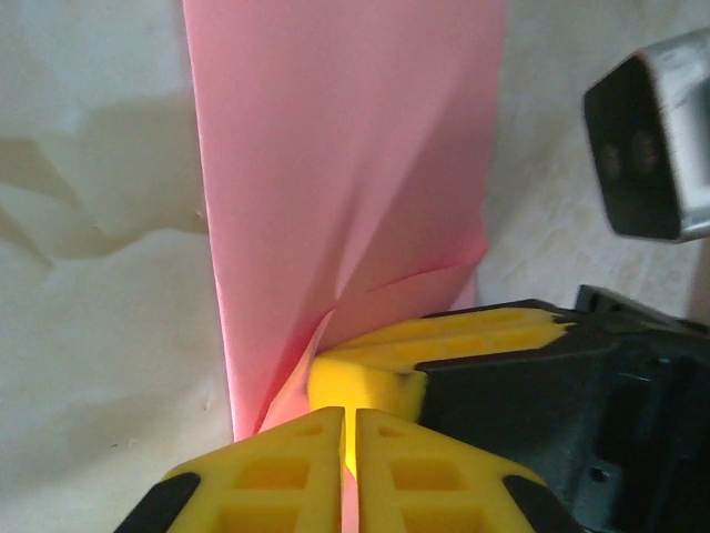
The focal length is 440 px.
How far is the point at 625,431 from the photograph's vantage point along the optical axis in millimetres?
85

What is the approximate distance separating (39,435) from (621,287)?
31.4cm

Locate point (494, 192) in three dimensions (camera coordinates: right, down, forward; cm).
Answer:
(5.2, -2.7, 15.4)

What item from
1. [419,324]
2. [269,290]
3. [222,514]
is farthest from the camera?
[419,324]

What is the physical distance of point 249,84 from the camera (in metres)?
0.086

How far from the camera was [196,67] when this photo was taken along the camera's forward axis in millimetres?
78

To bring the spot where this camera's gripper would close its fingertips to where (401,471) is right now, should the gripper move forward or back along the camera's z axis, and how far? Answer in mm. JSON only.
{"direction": "back", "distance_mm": 24}

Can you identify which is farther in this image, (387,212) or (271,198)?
(387,212)

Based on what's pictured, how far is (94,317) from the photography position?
0.079m

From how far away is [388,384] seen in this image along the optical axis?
9.2 centimetres

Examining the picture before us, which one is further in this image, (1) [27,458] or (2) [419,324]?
(2) [419,324]

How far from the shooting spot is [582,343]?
87 millimetres

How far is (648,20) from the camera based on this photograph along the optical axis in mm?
196

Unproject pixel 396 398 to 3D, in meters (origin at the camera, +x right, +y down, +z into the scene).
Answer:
(0.010, 0.026, 0.090)

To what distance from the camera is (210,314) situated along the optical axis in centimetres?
9.5

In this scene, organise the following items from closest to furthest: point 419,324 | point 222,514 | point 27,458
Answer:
point 222,514 → point 27,458 → point 419,324

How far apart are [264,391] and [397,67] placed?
8.8 cm

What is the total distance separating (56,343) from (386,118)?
8.8cm

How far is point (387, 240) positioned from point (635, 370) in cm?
6.6

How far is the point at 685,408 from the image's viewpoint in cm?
8.4

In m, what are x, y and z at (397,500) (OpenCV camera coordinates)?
(0.007, 0.031, 0.058)

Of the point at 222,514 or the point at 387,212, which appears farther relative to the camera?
the point at 387,212

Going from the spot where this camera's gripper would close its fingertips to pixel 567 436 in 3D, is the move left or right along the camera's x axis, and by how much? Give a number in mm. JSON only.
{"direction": "right", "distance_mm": 42}

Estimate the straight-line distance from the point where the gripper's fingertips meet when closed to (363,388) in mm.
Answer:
10

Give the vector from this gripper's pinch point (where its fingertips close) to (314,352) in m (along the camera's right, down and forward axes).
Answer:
(-0.010, -0.012, 0.024)

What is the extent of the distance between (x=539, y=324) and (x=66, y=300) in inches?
3.99

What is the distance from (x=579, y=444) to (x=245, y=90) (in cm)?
9.5
